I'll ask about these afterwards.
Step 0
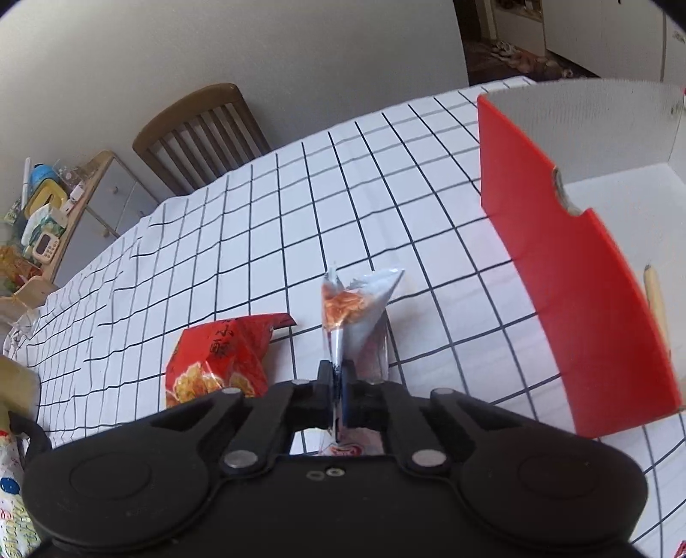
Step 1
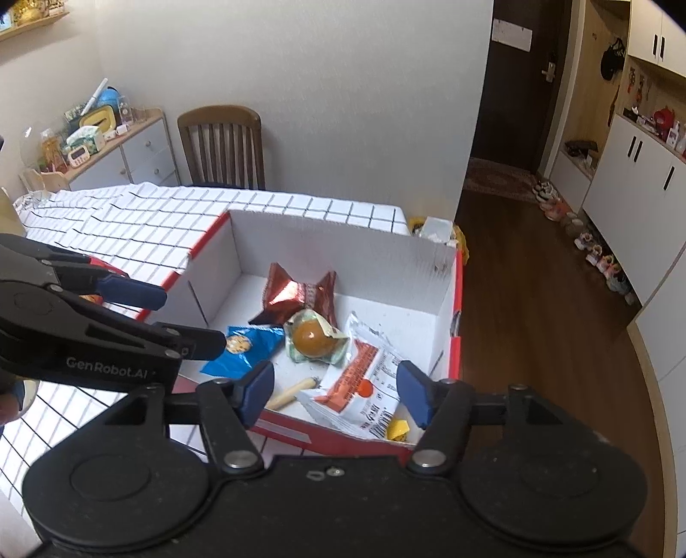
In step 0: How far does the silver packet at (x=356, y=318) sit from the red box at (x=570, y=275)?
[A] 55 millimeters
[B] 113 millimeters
B
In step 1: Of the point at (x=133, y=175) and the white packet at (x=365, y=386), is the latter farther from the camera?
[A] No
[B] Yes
A
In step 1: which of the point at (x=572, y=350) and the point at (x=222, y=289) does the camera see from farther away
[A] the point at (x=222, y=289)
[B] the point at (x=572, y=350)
B
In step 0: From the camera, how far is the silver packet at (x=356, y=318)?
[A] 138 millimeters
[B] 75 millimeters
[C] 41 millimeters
A
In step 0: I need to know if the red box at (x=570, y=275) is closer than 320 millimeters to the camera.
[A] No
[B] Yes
B
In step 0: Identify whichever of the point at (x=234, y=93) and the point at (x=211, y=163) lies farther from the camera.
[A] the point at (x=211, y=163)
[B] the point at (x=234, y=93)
A
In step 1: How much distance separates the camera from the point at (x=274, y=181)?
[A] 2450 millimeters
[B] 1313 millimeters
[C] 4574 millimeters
B
